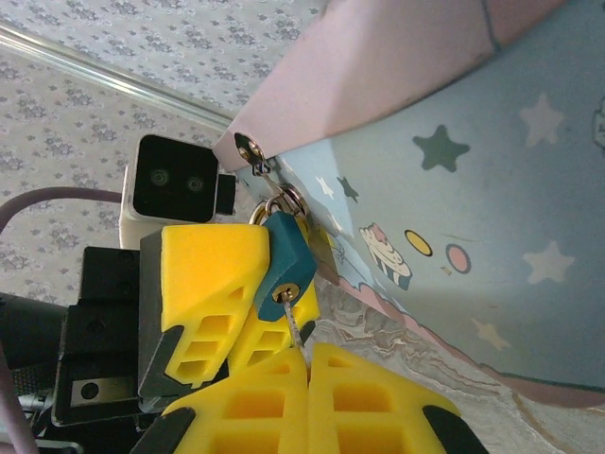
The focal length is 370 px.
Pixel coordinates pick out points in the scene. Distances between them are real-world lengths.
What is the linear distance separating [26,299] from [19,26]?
29.81 inches

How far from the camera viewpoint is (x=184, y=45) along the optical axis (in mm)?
686

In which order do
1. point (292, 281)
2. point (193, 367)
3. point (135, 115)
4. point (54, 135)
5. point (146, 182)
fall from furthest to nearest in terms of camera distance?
point (135, 115) → point (54, 135) → point (146, 182) → point (193, 367) → point (292, 281)

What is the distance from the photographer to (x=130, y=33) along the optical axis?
2.231 feet

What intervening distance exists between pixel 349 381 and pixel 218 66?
2.493 ft

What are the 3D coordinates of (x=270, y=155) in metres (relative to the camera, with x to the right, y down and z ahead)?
(-0.010, -0.021, 0.107)

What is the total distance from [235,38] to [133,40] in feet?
0.69

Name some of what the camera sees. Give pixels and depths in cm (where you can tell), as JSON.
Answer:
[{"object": "padlock", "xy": [286, 257], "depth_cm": 10.3}, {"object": "keyhole", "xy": [286, 294], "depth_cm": 10.7}, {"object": "thin metal key", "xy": [292, 319], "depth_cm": 10.6}, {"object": "pale blue cartoon-printed tin", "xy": [473, 218]}]

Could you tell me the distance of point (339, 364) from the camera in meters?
0.08

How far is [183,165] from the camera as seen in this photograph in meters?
0.19

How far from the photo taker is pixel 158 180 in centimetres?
18.1

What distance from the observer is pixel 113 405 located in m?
0.14

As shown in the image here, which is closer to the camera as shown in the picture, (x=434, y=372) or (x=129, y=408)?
(x=129, y=408)

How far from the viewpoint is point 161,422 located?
0.199ft

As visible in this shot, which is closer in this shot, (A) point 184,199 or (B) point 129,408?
(B) point 129,408

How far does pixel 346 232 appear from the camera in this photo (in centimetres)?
9.7

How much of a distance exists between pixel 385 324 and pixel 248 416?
183 millimetres

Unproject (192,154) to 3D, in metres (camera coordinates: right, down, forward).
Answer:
(-0.058, -0.038, 0.191)
